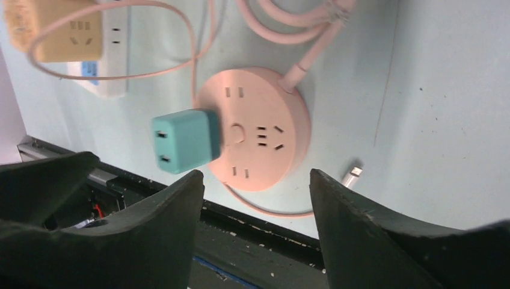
If you average the pixel positions of the teal plug and the socket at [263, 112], is the result to the right or left of the socket?

left

If the socket were nudged slightly to the left in the image, would the gap between it and the teal plug in the photo shrink?

yes

